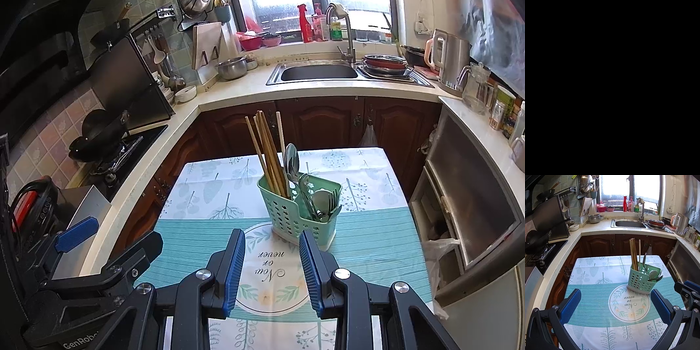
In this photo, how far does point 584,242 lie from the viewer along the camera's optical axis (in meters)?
0.86

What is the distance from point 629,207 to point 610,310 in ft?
4.56

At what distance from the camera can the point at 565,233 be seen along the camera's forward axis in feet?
2.21

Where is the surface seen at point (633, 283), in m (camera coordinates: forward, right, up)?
(0.367, 0.098, -0.098)

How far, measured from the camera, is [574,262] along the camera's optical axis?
27.31 inches

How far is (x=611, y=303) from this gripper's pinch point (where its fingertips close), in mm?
266

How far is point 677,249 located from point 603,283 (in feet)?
3.20

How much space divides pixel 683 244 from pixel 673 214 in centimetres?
78.3

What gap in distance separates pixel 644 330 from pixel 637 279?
0.766 feet

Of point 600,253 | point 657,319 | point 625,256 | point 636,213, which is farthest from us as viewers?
point 636,213

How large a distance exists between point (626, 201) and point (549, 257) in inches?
50.59

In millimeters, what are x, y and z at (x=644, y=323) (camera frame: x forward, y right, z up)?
(265, 138, -260)

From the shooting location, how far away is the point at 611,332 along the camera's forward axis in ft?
0.80

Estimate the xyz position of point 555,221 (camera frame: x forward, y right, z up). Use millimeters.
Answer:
(542, -509, 374)

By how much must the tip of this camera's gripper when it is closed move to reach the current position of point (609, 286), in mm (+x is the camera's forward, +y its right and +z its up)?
(292, -19, -87)

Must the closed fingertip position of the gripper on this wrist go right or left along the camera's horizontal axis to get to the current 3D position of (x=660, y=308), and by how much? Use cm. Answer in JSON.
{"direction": "right", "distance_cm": 5.3}

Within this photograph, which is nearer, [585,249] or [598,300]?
[598,300]

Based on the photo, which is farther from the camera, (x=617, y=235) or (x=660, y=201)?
(x=660, y=201)

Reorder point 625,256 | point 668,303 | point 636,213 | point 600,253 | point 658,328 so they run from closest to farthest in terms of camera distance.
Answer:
point 668,303, point 658,328, point 625,256, point 600,253, point 636,213

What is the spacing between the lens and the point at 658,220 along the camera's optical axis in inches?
45.03

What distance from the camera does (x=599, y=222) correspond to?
1.02 metres

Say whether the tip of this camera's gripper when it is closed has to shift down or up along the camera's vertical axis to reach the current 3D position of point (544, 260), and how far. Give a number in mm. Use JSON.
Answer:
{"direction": "up", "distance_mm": 64}

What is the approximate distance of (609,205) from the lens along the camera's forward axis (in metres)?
1.19

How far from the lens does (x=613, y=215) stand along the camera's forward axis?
117.0 cm

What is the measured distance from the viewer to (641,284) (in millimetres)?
344

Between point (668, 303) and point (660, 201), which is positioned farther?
point (660, 201)

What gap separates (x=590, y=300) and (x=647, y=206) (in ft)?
5.10
